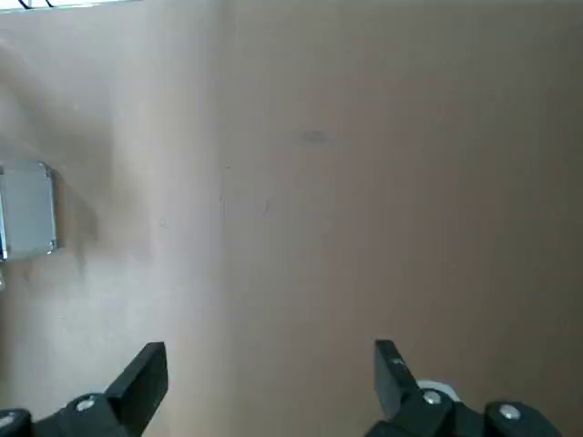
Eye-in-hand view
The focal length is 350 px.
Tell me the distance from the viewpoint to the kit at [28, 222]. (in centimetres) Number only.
57.7
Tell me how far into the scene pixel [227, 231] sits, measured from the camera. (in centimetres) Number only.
63.6
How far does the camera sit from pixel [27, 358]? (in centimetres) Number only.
66.9
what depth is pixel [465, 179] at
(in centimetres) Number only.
61.3
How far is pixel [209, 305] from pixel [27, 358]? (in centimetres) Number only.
37.1
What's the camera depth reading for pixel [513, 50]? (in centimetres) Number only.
59.5
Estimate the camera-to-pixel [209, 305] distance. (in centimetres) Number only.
64.7
